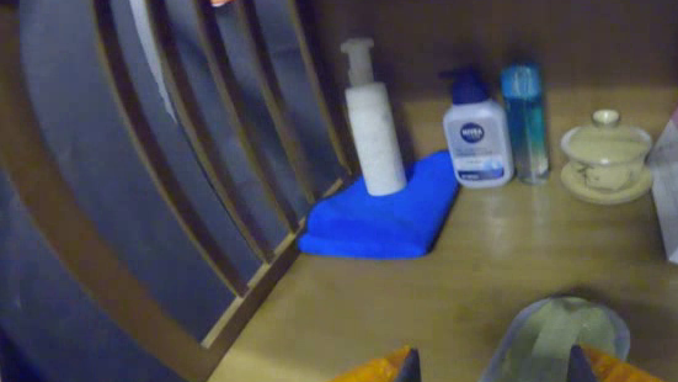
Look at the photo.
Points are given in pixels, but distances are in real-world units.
### How far would I have to move to get from the point at (x=523, y=216) to the point at (x=482, y=200) in a straight line? Use a full sentence.
The straight-line distance between the point at (x=523, y=216) and the point at (x=482, y=200) is 5.3 cm.

### Please report the distance between the lens and the point at (x=511, y=84). Use a full sentence.
The camera's distance to the point at (x=511, y=84) comes out to 31.5 cm.

### The point at (x=282, y=54) and the point at (x=485, y=266): which of them is farther from the lens? Use a full sentence.
As for the point at (x=282, y=54) and the point at (x=485, y=266), the farther away is the point at (x=282, y=54).

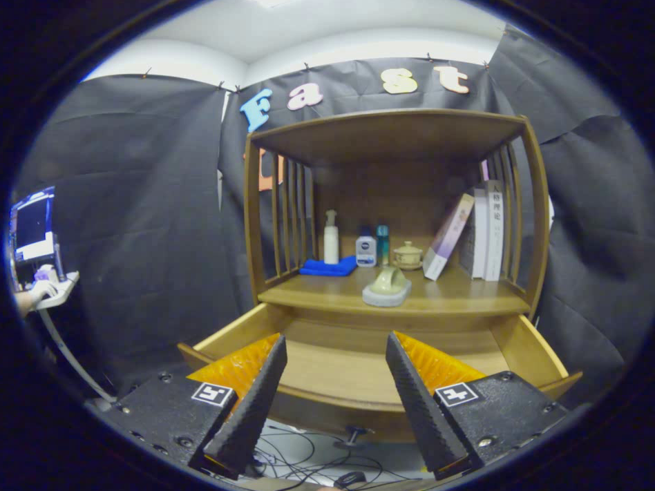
### How far would I have to move to get from the point at (x=175, y=239) to the point at (x=493, y=329) in a straight line? Use a full sentence.
The straight-line distance between the point at (x=175, y=239) and the point at (x=493, y=329) is 137.9 cm.

### Please report the distance between the lens and the point at (x=494, y=349). Use a full sentence.
The camera's distance to the point at (x=494, y=349) comes out to 30.0 cm.

### The point at (x=493, y=329) and the point at (x=175, y=239): which of them is farther from the lens? Use a full sentence.
As for the point at (x=493, y=329) and the point at (x=175, y=239), the farther away is the point at (x=175, y=239).

